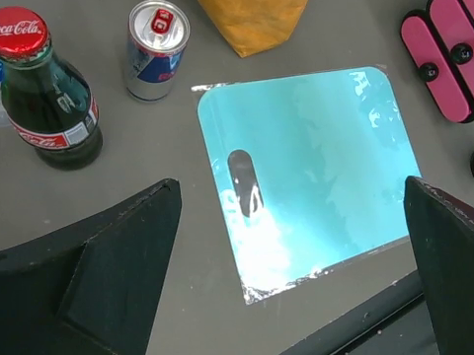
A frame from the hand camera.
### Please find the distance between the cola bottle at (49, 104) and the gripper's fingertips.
My estimate: 18.8 centimeters.

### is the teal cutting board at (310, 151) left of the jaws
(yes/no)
No

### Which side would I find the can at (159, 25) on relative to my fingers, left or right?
From what I can see, left.

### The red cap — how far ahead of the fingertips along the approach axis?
Approximately 7.8 centimeters.

